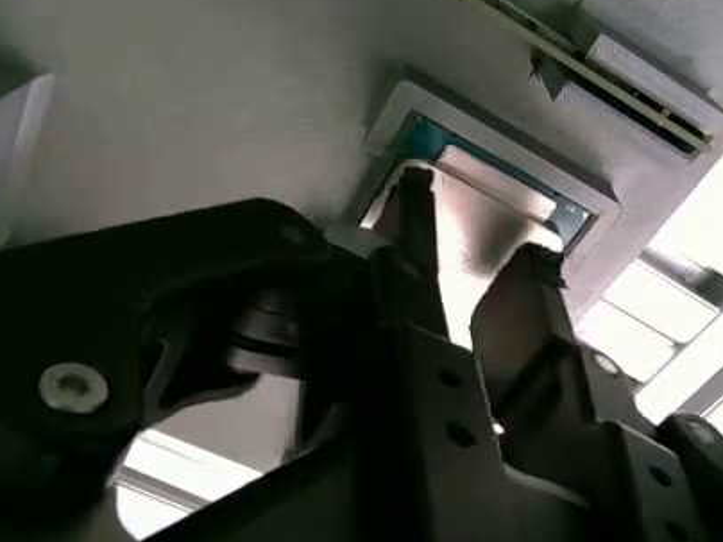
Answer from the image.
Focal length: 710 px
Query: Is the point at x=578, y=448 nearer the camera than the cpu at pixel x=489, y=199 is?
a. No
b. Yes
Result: b
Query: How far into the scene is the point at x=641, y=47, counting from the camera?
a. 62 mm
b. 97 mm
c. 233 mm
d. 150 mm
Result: d
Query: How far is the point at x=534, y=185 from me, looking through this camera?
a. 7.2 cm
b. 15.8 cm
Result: b
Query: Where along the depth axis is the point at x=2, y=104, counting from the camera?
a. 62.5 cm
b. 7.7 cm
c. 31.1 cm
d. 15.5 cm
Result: d
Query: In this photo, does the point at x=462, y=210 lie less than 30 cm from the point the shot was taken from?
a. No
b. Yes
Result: b
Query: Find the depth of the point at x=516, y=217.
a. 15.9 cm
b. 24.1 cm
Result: a
